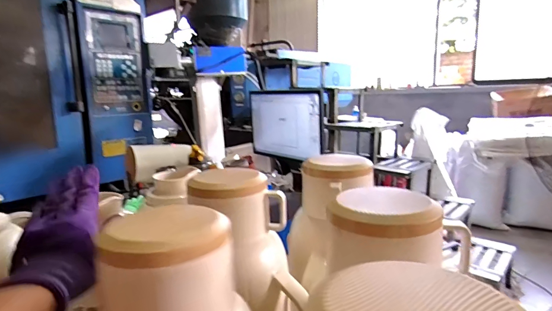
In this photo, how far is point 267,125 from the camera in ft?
4.890

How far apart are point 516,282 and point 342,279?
8.511ft

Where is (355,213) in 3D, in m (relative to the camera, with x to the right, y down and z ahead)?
(0.070, 0.052, 0.306)

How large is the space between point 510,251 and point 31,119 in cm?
270.2

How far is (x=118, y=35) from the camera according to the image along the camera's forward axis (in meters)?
1.635

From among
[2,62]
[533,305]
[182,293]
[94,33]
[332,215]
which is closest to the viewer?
[182,293]

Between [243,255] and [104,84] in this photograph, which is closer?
[243,255]

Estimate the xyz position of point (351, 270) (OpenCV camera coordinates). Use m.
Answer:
(0.048, 0.073, 0.218)

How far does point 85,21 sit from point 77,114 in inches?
16.13

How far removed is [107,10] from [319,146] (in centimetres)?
115.9

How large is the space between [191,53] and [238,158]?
53.2cm

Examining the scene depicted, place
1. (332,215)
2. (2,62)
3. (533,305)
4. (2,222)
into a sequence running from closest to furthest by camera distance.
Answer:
(332,215)
(2,222)
(2,62)
(533,305)

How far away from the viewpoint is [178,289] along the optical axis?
0.807ft

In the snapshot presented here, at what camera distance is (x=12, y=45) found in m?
1.323

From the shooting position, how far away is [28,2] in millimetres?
1335

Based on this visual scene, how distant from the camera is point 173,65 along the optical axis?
1.410 meters

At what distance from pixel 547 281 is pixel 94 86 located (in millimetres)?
2774

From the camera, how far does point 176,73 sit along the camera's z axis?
144.1cm

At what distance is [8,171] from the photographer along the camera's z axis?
1.003 meters

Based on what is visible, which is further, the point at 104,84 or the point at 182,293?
the point at 104,84

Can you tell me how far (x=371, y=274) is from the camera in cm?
21.1

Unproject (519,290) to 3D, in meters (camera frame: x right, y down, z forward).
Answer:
(1.514, 0.841, 2.151)

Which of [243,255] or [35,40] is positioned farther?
[35,40]
